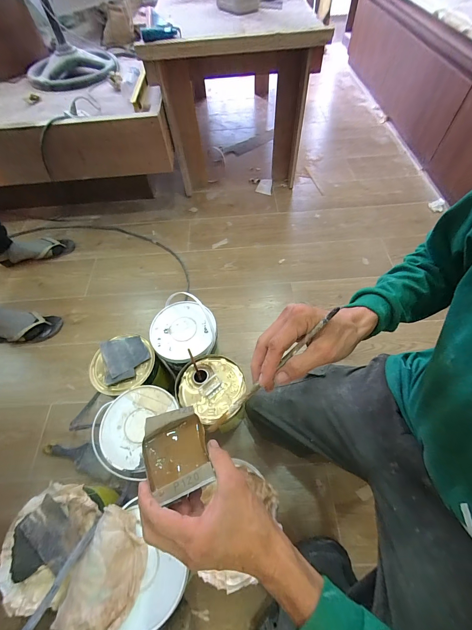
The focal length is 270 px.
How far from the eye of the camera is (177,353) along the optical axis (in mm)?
675

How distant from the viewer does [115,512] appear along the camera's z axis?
491 mm

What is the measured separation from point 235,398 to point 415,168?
1517 millimetres

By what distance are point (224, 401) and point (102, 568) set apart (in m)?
0.346

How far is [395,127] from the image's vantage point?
1.616 meters

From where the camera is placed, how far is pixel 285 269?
1.083 meters

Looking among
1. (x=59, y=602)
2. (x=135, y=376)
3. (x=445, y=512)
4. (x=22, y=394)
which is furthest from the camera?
(x=22, y=394)

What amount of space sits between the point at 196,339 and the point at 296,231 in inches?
29.85

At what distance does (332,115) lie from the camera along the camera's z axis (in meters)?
1.791

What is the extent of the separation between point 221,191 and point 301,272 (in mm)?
631

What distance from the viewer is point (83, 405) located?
83.7 centimetres

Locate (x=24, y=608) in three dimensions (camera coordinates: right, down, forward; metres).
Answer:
(-0.351, 0.486, 0.448)

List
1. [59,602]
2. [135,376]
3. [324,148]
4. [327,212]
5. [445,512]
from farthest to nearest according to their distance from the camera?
[324,148], [327,212], [135,376], [59,602], [445,512]

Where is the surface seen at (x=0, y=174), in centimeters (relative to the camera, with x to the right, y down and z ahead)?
(-91.3, -54.4, 104.6)

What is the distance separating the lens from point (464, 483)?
0.309 m

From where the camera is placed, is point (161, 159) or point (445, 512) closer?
point (445, 512)

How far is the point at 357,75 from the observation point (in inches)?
82.44

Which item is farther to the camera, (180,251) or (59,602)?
(180,251)

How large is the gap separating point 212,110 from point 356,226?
1437 millimetres

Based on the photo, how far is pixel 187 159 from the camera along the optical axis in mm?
1278

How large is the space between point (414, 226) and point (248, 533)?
1.322m

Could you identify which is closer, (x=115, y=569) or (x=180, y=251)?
(x=115, y=569)

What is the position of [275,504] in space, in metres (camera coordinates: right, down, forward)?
(0.074, 0.355, 0.506)
